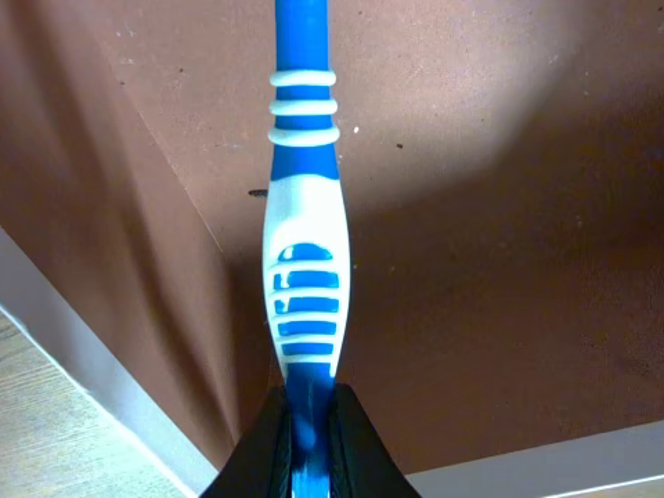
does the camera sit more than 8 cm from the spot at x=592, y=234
Yes
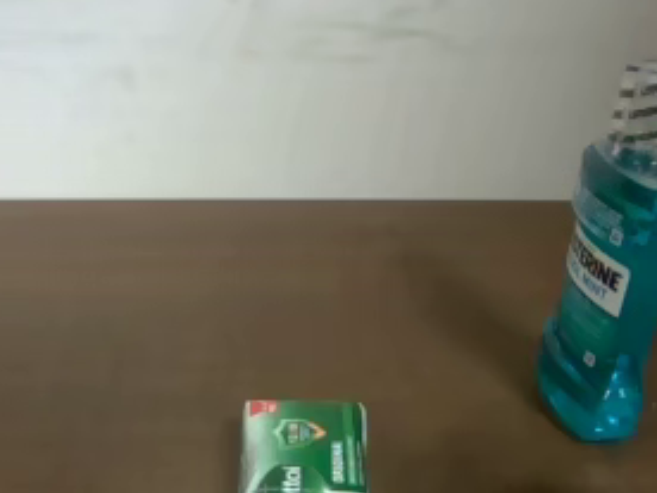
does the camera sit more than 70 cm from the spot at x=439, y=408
No
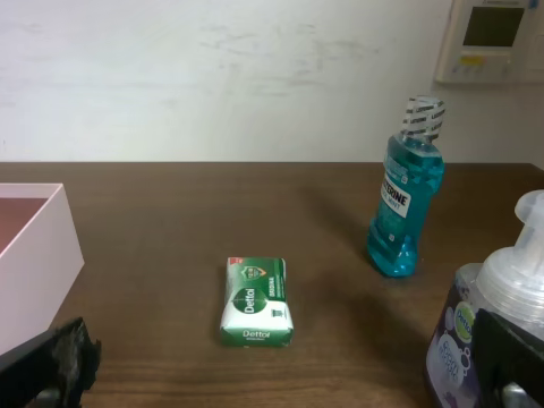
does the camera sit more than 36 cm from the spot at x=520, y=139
Yes
